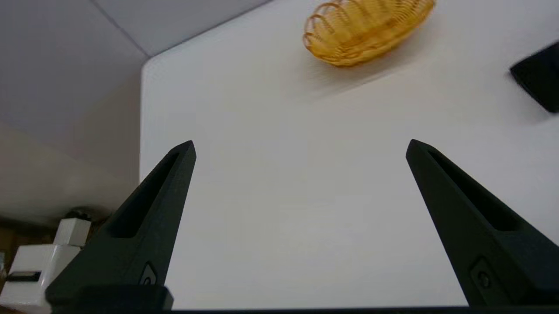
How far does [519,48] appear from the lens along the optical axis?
0.342 m

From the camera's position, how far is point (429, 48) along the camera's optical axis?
38.2 centimetres

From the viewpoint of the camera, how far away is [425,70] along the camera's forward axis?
0.370 metres

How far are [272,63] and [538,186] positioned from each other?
0.380 m

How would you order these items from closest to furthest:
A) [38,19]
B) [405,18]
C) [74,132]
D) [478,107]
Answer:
[478,107], [405,18], [38,19], [74,132]

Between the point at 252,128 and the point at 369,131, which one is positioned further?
the point at 252,128

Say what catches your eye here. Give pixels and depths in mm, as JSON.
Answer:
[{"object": "basket", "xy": [367, 31], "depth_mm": 409}, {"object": "case", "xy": [540, 78], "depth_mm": 306}]

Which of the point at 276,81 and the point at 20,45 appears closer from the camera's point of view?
the point at 276,81

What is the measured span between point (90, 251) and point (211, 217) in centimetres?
32.6

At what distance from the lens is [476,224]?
0.261ft

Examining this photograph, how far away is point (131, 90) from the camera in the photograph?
641 mm

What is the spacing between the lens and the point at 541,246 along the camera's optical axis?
0.231ft

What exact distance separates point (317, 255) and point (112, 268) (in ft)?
0.925

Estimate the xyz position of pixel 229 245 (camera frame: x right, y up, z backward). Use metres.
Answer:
(-0.070, -0.109, -0.361)

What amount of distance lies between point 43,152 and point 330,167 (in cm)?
84.8

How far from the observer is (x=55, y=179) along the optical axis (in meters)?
0.931

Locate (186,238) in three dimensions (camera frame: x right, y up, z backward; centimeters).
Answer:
(-13.3, -10.7, -38.5)

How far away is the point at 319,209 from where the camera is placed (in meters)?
0.342
